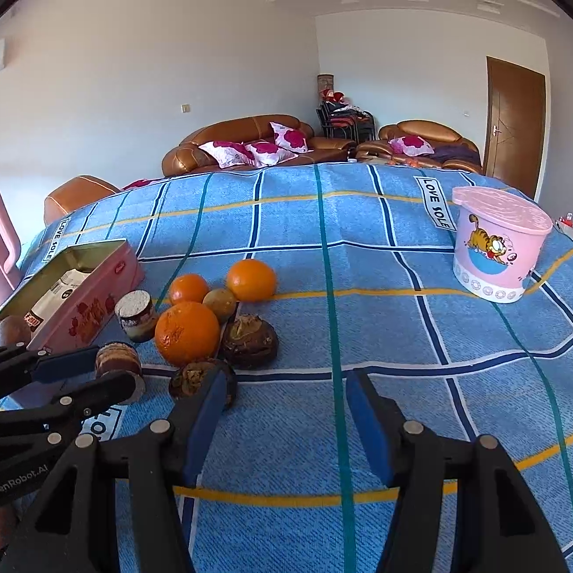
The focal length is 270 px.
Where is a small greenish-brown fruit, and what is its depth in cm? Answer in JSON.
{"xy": [221, 301], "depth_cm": 19.9}
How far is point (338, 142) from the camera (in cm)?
287.7
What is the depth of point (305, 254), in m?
0.272
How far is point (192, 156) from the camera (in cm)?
202.5
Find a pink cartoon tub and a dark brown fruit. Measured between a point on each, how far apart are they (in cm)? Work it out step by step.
Pink cartoon tub: pixel (502, 231), depth: about 15.5 cm
Dark brown fruit: pixel (250, 341), depth: about 16.5 cm
Difference in the image plane: about 20.8 cm
Depth difference = 16.5 - 15.5 = 1.0 cm
Distance = sqrt(difference in the image plane^2 + depth difference^2) = sqrt(20.8^2 + 1.0^2) = 20.8 cm
